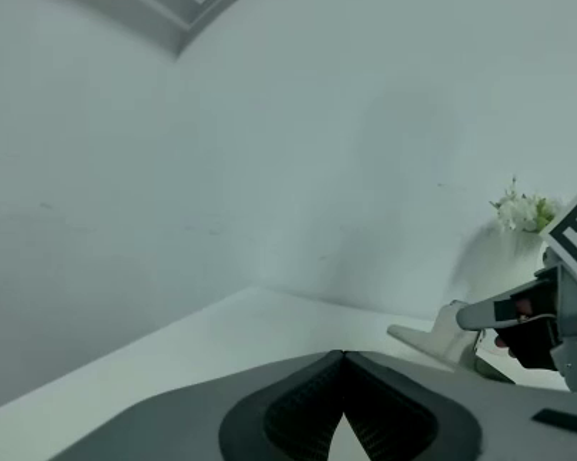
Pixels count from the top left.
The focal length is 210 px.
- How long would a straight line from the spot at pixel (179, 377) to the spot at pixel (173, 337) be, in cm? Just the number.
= 9.3
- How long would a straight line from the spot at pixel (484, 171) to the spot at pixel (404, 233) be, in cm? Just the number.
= 23.5
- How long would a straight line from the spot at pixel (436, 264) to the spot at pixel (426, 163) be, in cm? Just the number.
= 23.3
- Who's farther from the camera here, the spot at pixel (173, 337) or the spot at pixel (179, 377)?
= spot at pixel (173, 337)
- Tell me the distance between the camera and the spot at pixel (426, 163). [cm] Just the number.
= 40.5
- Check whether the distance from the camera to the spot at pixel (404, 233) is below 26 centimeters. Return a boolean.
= False
